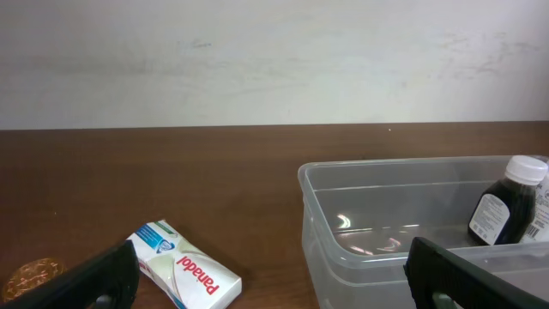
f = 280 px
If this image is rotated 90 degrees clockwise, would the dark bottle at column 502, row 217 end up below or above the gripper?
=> below
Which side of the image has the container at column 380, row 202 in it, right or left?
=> right
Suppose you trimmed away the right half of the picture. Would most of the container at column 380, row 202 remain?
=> no
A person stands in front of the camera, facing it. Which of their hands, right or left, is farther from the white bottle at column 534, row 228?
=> right
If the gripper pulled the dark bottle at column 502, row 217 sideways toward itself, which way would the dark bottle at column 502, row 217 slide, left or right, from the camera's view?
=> left
